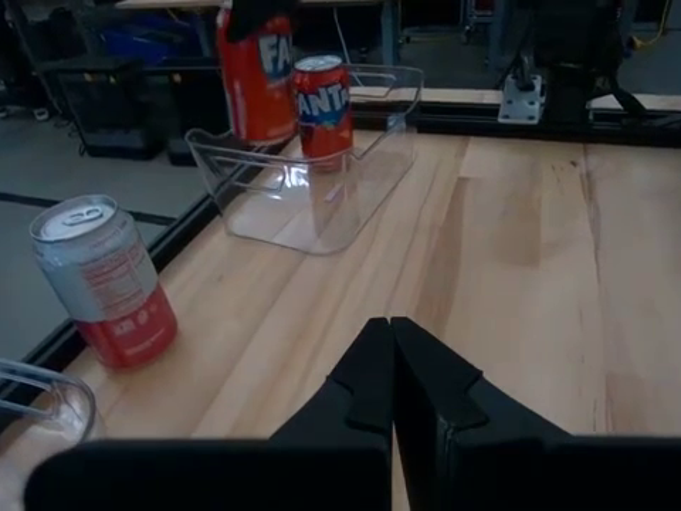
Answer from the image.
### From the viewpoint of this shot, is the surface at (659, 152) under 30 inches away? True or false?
True

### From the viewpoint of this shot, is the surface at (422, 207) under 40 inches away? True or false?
True

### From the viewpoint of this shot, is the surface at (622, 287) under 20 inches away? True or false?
True

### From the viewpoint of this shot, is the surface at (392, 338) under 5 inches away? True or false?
True

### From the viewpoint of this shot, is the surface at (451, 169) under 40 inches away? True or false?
True

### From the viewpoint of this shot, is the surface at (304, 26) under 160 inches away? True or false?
True

